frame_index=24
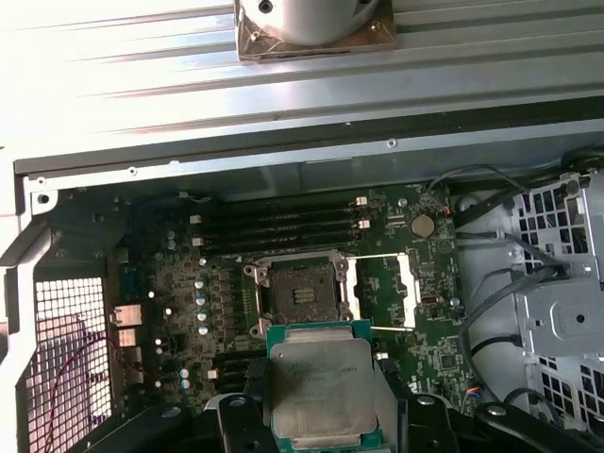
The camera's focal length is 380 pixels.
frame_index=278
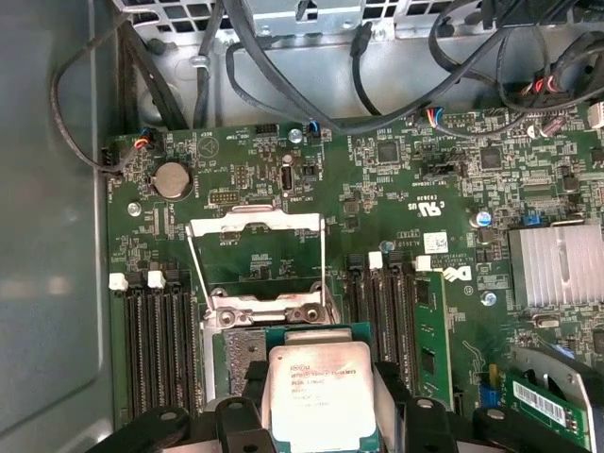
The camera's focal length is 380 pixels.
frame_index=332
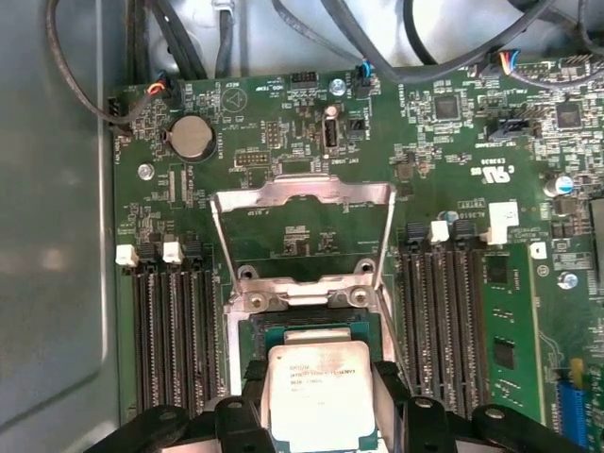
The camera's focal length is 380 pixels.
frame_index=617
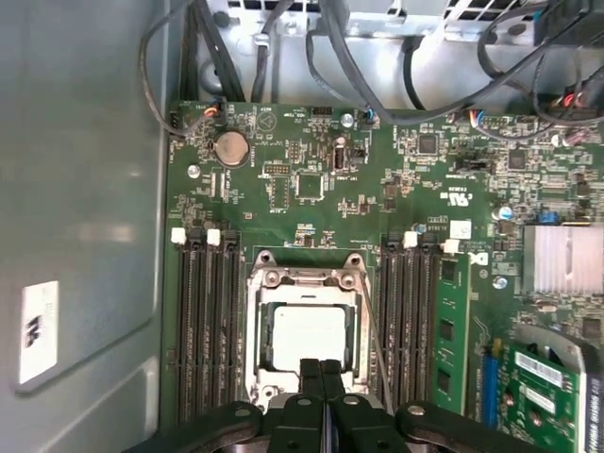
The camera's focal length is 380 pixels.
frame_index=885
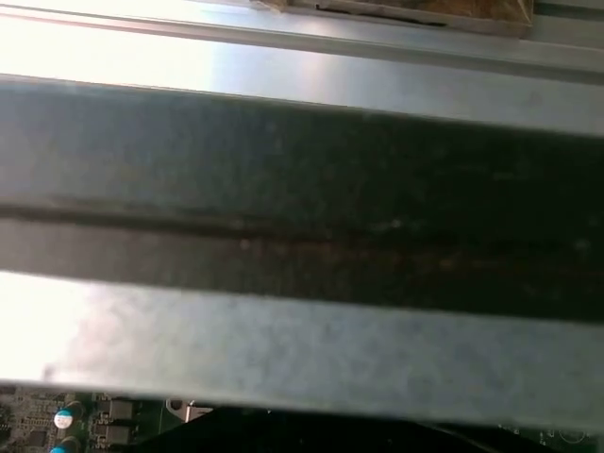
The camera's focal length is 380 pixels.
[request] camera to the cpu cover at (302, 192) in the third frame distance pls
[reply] Roughly 176 millimetres.
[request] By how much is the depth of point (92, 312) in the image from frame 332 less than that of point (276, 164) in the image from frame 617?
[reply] 73 millimetres.
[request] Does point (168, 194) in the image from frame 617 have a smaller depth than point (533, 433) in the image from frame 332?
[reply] No.
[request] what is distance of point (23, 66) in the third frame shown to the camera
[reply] Roughly 129 millimetres.
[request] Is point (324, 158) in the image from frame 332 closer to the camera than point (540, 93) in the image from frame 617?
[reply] Yes.
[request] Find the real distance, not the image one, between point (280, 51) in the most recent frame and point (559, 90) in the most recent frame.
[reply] Roughly 159 millimetres.
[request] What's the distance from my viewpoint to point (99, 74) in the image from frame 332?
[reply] Roughly 174 millimetres.
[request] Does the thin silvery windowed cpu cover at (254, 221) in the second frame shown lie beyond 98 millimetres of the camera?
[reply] Yes.
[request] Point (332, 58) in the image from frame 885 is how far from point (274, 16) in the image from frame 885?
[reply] Roughly 41 millimetres.
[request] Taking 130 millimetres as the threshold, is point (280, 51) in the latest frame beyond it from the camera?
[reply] Yes.
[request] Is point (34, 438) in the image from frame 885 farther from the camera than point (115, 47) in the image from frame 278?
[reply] No.
